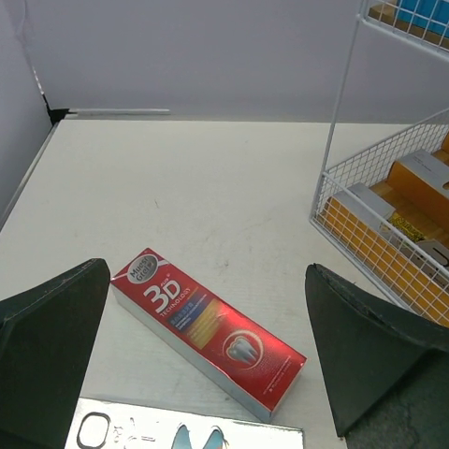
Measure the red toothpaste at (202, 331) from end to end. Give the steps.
Actual size ≈ 19.2 cm
Edges: (118, 272), (287, 391)
Size in pixels = √((287 - 118)² + (391 - 272)²) = 207 px
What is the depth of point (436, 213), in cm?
42.8
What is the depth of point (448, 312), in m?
0.329
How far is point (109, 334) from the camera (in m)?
0.369
